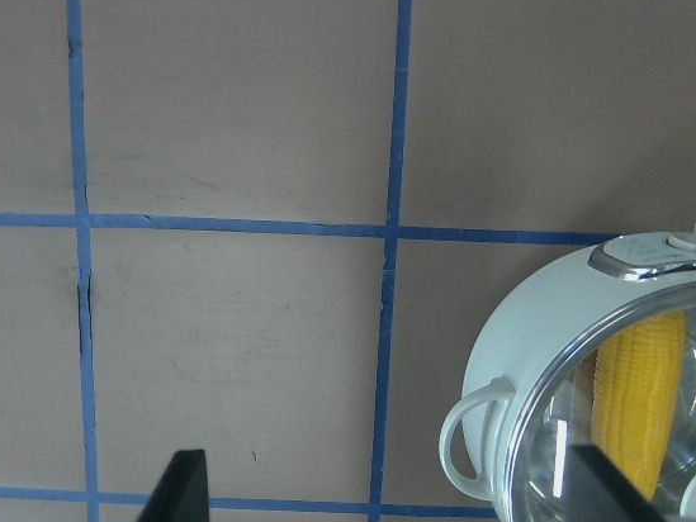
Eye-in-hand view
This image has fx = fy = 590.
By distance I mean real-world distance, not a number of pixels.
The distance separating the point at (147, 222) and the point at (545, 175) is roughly 0.306 m.
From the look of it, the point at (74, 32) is 0.419 m from the camera.
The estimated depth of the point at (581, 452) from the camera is 0.140 m.
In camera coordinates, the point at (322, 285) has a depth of 0.461 m.
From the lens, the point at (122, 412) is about 0.481 m away.
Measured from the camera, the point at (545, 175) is 0.445 m away.
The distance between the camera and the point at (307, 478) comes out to 0.495 m.
